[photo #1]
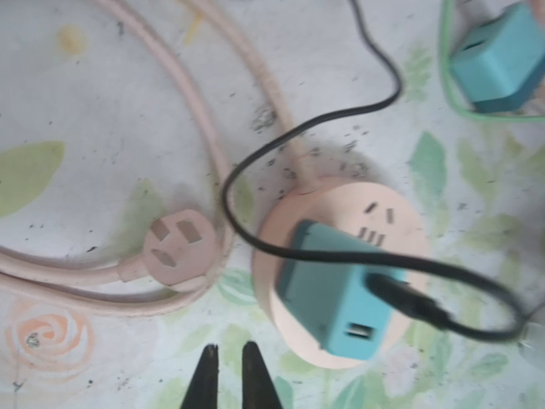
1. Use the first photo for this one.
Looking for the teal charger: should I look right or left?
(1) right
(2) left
1
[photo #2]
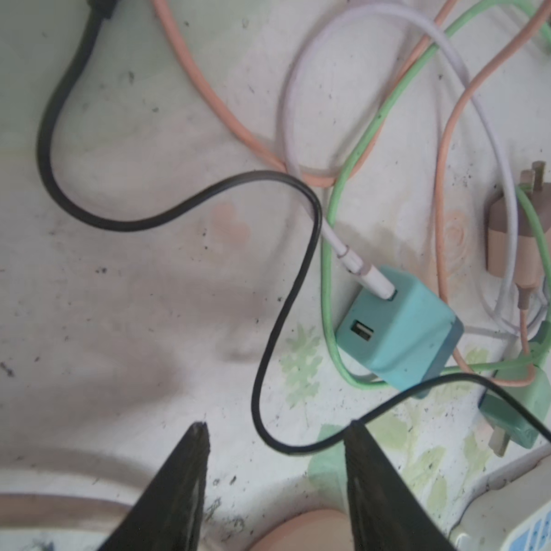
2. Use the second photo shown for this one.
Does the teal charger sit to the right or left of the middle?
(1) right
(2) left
1
